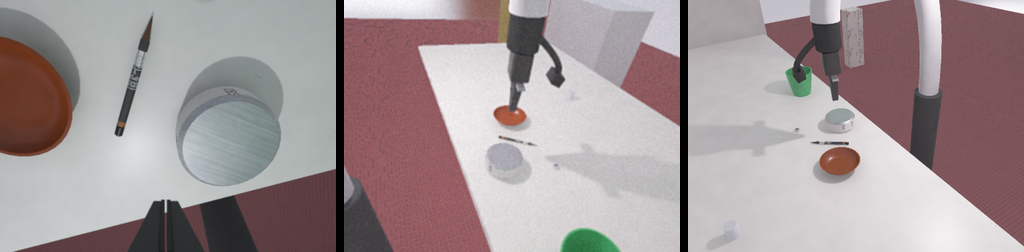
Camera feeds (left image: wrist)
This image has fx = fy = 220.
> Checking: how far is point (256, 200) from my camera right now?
130.0 cm
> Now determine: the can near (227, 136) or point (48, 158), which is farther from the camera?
point (48, 158)
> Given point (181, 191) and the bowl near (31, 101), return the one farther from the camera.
point (181, 191)
